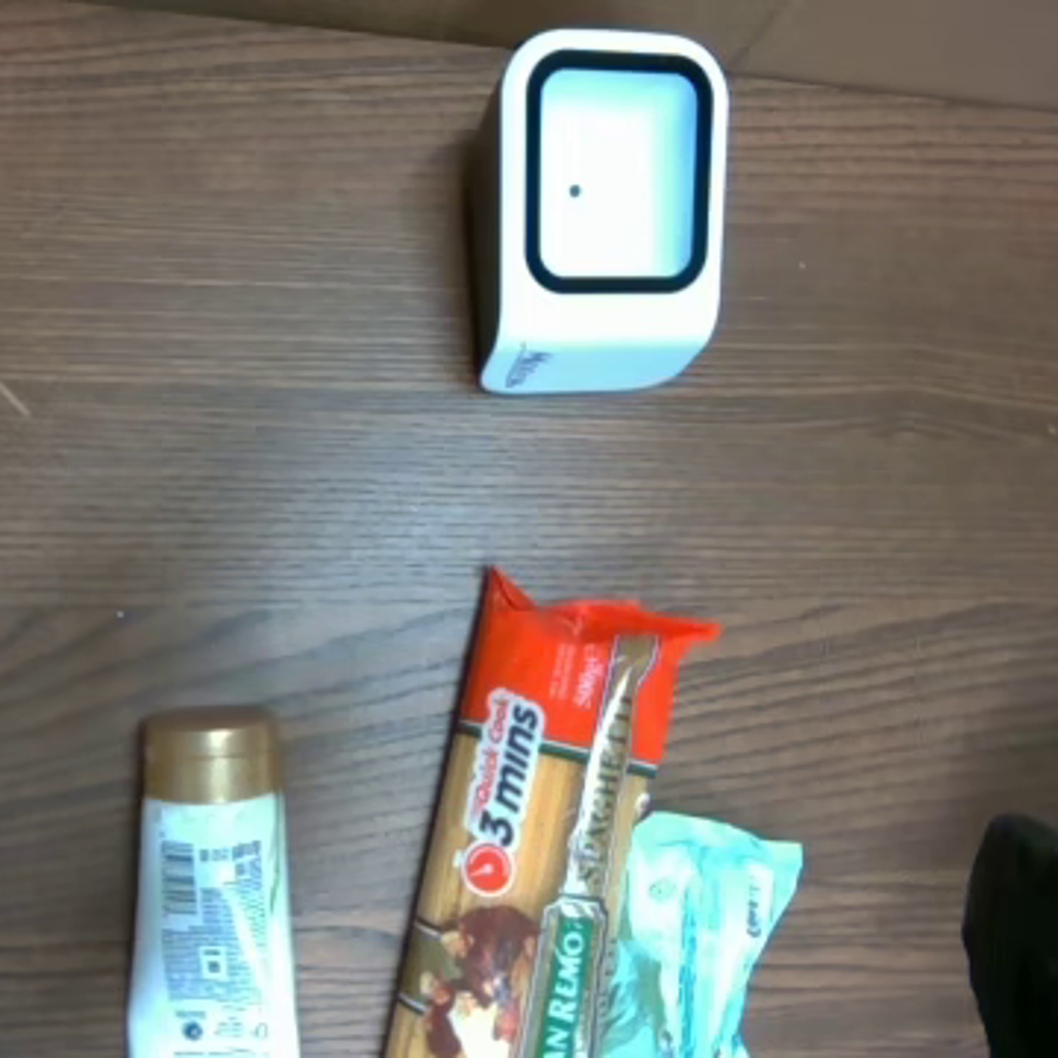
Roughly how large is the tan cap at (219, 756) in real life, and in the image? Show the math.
Physical size ≈ 4.7 cm
Opposite edges: (145, 756), (277, 756)
Size in pixels = 277 - 145 = 132 px
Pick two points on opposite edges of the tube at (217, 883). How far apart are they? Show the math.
Physical size ≈ 5.1 cm
Opposite edges: (139, 883), (286, 883)
Size in pixels = 286 - 139 = 147 px
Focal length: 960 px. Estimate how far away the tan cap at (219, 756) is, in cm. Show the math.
Distance from the camera = focal length × physical size / size in pixels = 960 × 4.7 / 132 = 34.2 cm
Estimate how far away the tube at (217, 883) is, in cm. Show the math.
Distance from the camera = focal length × physical size / size in pixels = 960 × 5.1 / 147 = 33.3 cm
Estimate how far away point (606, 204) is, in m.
0.35
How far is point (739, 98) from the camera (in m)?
0.46
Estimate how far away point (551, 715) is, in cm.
36.2
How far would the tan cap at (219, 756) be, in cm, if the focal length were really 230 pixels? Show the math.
Distance from the camera = focal length × physical size / size in pixels = 230 × 4.7 / 132 = 8.2 cm
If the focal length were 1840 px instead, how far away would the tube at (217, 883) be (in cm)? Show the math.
Distance from the camera = focal length × physical size / size in pixels = 1840 × 5.1 / 147 = 63.8 cm
